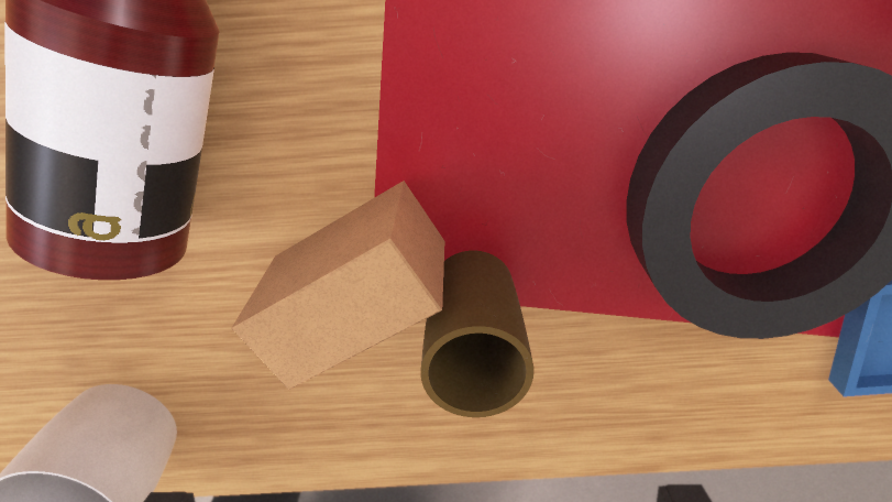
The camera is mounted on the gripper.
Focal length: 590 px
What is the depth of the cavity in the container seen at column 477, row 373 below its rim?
Approx. 5.9 cm

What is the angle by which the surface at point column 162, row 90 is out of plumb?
Approx. 39 degrees

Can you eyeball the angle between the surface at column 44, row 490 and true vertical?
Approx. 2 degrees

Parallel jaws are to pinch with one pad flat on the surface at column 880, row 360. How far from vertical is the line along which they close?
Approx. 0 degrees

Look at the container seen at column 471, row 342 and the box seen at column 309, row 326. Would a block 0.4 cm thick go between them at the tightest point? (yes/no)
Yes

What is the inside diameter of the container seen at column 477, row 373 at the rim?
Approx. 3.5 cm

